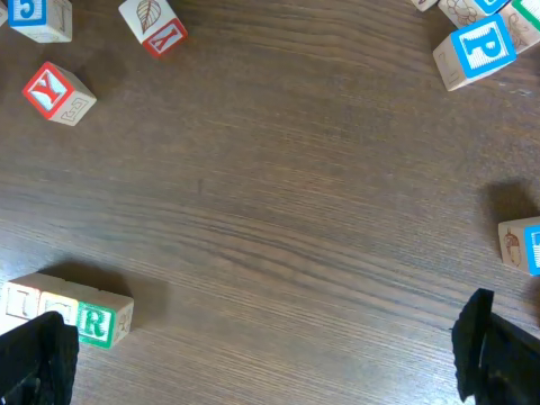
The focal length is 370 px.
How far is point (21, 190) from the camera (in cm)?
29.6
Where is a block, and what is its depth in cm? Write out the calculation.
Position in the image: (477, 51)
Edges: (463, 27), (484, 77)
Span in pixels = √((484 − 463)² + (77 − 27)²) = 54 px
Actual span ≈ 3.3 cm
Distance = focal length × actual span / span in pixels = 370 × 3.3 / 54 = 22.6 cm
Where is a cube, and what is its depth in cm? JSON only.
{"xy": [56, 93], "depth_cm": 25.5}
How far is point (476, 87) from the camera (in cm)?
24.7
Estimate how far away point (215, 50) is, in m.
0.269
